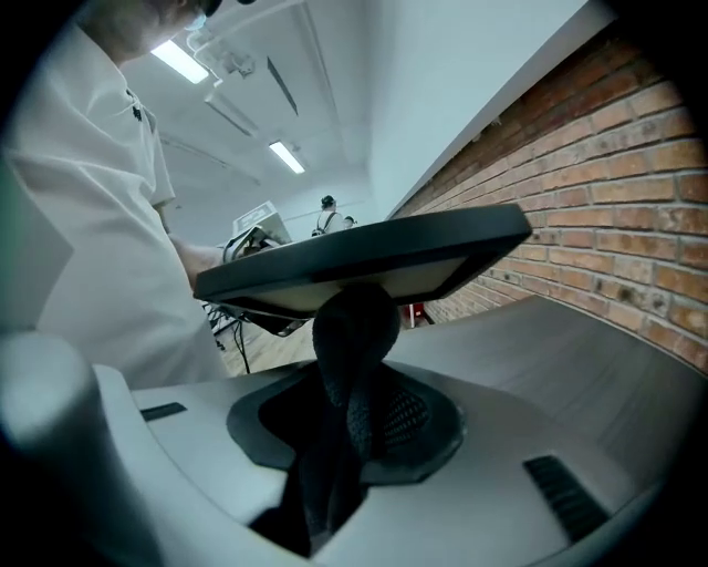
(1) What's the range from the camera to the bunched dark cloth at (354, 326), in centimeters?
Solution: roughly 8.8 centimeters
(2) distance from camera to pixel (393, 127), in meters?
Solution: roughly 1.288 meters
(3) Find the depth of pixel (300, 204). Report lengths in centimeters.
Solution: roughly 417.8 centimeters
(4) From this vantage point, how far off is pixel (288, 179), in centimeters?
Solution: roughly 403.6 centimeters
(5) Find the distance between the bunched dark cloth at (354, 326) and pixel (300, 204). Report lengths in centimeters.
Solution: roughly 475.3 centimeters
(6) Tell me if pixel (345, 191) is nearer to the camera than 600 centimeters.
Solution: yes
